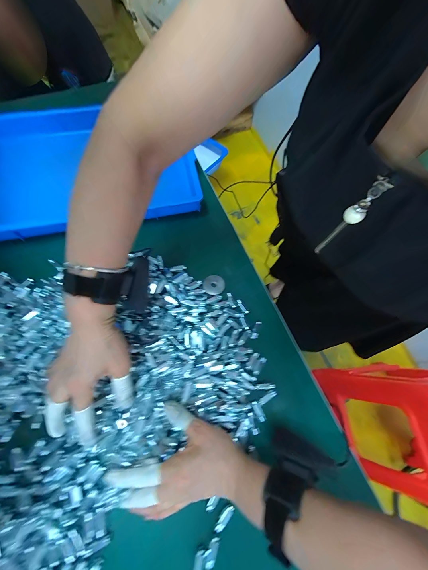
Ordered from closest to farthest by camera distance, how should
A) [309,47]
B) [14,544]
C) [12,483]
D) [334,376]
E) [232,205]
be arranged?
[309,47], [14,544], [12,483], [334,376], [232,205]

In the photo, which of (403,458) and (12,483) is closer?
(12,483)

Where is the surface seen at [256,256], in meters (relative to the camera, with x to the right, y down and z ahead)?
(0.252, -0.173, 1.375)

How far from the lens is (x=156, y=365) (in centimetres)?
31.6

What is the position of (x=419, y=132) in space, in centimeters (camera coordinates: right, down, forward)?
(12.2, -9.1, 13.7)

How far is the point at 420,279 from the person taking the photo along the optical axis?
16.1 centimetres

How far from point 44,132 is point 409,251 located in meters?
0.679

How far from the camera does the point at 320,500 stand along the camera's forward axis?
0.221 meters

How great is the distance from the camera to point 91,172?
8.33 inches

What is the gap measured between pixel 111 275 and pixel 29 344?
0.198 metres

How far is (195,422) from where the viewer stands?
279 mm

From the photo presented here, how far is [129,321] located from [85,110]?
47.8cm

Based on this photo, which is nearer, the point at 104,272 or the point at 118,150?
the point at 118,150

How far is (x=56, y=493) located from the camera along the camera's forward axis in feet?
0.936

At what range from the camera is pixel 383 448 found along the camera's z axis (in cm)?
104.4

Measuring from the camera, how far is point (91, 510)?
0.922 ft

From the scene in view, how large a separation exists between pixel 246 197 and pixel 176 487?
1449 mm

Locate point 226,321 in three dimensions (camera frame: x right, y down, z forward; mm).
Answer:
(20, 60, 376)

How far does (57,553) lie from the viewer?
266 mm

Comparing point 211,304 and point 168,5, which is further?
point 168,5

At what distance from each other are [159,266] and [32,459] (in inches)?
12.36

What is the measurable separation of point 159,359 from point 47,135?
550 millimetres

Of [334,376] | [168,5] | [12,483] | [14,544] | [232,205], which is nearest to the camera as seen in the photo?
[14,544]
